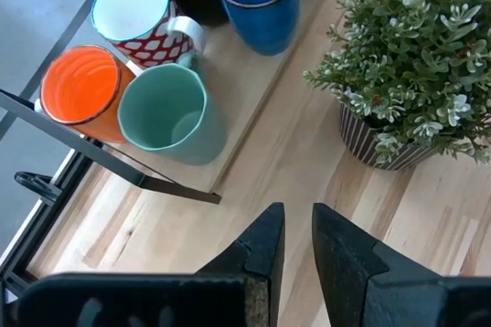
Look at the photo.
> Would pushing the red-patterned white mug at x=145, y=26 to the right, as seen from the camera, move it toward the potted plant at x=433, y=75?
Yes
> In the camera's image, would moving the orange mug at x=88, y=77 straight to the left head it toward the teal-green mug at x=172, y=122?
No
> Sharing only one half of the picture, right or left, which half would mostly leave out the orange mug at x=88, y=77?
Right
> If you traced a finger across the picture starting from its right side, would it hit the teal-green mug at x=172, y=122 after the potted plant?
Yes
